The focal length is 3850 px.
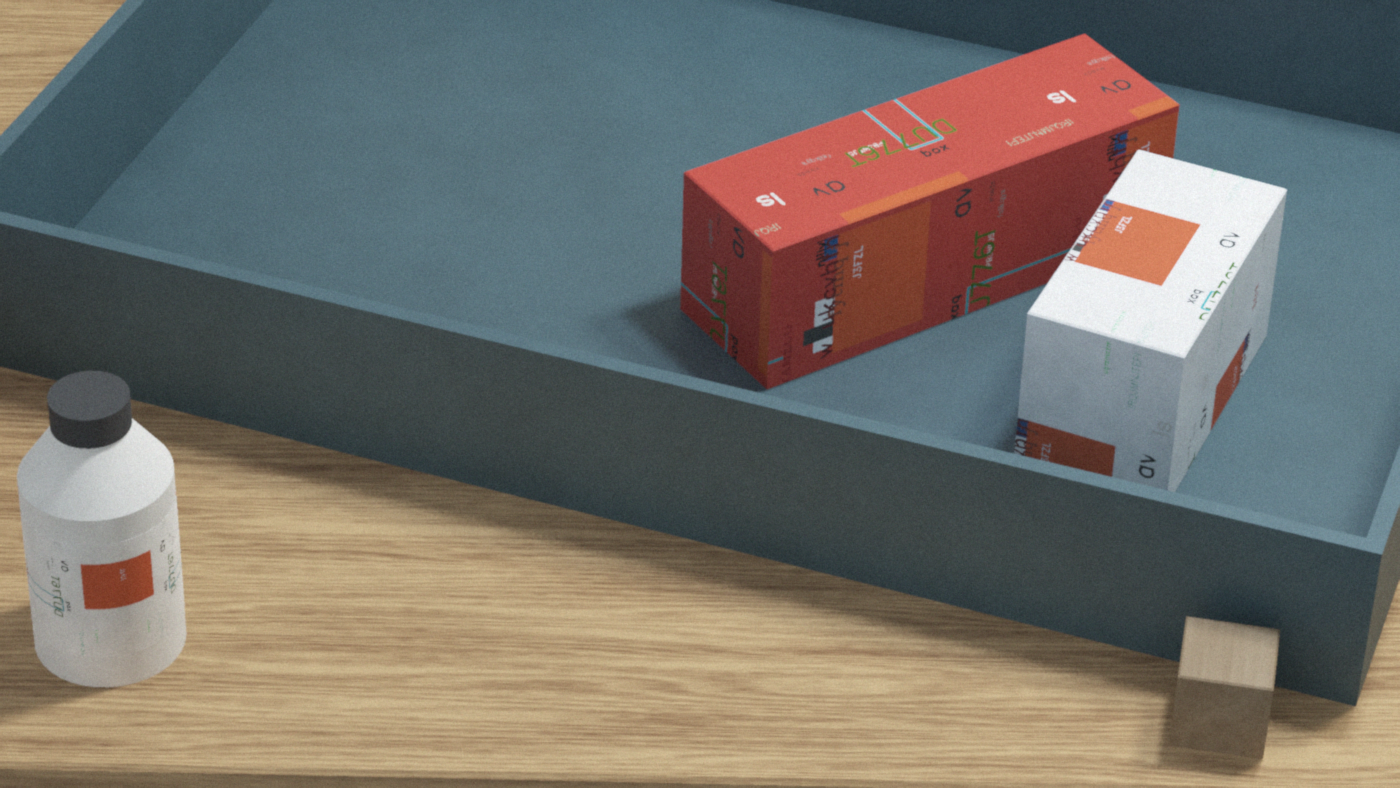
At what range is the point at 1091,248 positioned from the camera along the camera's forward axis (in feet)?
5.113

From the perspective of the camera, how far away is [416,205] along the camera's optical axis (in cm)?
170.6

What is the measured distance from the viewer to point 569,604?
1.497 meters

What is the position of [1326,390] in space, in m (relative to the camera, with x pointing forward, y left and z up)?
(1.614, -0.263, 0.001)

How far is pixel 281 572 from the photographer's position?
1.509 m

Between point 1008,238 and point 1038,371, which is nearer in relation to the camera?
point 1038,371

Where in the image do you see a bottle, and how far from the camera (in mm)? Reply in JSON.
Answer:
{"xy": [101, 538], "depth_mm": 1409}

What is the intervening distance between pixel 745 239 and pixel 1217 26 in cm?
31.2

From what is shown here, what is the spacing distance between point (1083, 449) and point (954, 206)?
0.126m

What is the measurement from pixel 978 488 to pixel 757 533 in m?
0.100

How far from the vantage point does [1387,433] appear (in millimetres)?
1592

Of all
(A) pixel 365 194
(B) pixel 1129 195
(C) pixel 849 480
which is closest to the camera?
(C) pixel 849 480

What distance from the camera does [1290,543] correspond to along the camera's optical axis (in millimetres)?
1427

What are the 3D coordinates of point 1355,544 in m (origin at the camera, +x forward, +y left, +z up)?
(1.420, -0.242, -0.056)

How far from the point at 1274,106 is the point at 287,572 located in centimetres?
54.9

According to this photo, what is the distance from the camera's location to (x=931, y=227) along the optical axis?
1.608m

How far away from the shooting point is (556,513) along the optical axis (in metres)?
1.542

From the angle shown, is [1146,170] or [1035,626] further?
[1146,170]
